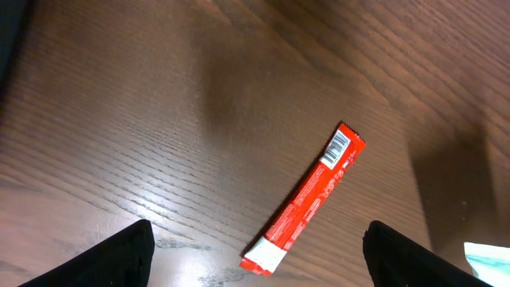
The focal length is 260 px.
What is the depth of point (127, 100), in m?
0.20
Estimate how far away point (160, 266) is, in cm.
22.5
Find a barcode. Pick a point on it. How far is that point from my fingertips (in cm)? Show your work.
Where the fingertips would meet: at (254, 235), depth: about 9.5 cm
Barcode: at (340, 142), depth: about 23.0 cm
Forward = object depth - fingertip depth = 23.0 - 9.5 = 13.5 cm
Right of the fingertips: about 7.5 cm
Down from the fingertips: about -3.5 cm
Straight-line distance = sqrt(forward^2 + right^2 + down^2) = sqrt(13.5^2 + 7.5^2 + (-3.5)^2) = 15.8 cm
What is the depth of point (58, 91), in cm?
19.5
